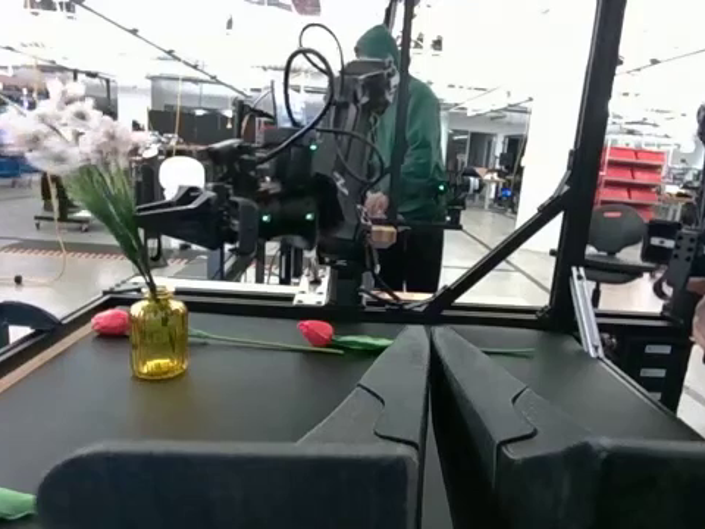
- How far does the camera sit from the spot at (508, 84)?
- 14.8 feet
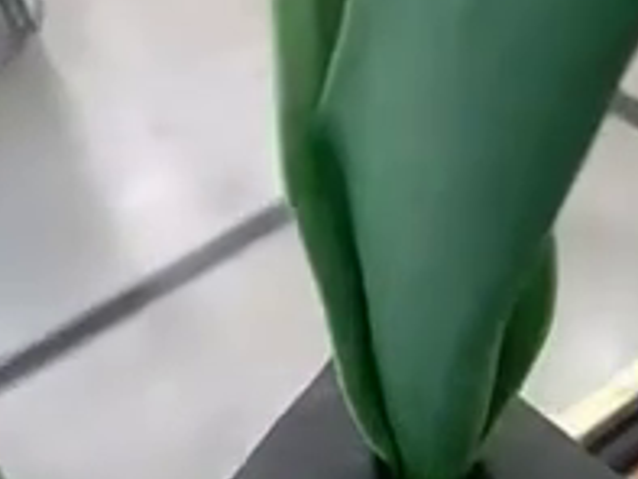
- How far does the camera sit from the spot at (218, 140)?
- 7.8 feet
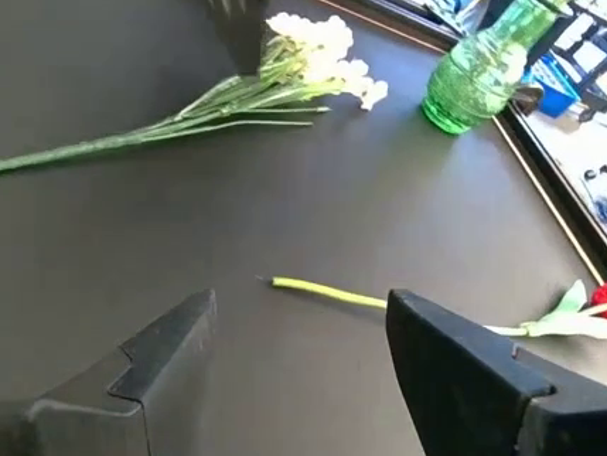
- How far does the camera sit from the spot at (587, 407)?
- 0.2 feet
